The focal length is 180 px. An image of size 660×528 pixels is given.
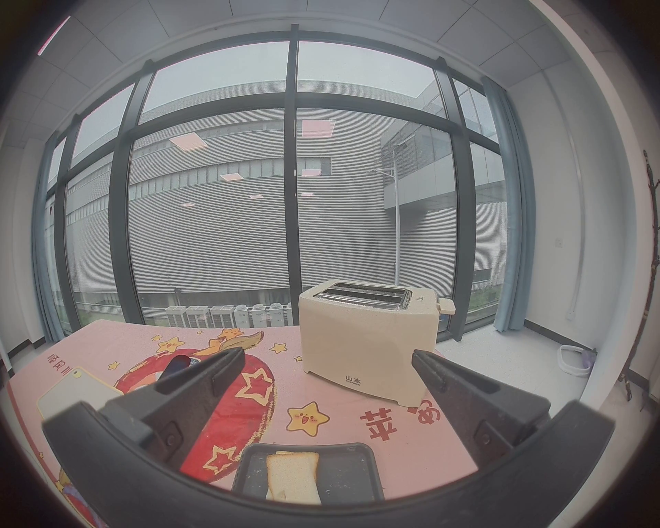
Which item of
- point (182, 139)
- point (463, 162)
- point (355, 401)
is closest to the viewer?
point (355, 401)

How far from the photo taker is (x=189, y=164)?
1.007 m

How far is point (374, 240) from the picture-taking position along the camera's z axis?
1272 mm

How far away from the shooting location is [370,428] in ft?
0.641

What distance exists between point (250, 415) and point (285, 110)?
1.452 meters

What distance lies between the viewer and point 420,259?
4.479 ft

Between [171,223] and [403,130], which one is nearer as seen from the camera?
[171,223]

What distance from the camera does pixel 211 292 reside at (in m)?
1.190

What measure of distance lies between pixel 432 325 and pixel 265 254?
1.166 meters

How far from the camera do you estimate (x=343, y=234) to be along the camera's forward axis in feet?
4.020

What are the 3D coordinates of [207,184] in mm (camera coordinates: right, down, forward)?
(-868, -573, 1064)

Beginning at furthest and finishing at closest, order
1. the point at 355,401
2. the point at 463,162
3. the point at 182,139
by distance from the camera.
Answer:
the point at 463,162 → the point at 182,139 → the point at 355,401

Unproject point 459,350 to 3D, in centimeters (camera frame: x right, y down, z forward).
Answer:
(118.0, 78.3, 131.9)

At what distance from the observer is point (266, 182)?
3.696ft

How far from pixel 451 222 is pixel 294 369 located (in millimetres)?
1649

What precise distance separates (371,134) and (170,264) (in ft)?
5.986

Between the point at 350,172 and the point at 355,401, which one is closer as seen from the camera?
the point at 355,401

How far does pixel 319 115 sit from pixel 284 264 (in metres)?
1.115

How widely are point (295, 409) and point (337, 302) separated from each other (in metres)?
0.188

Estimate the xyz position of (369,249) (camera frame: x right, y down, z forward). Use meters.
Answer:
(0.287, -0.112, 1.276)

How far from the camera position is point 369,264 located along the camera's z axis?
4.251 feet

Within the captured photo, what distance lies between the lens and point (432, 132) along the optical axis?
3.954 feet
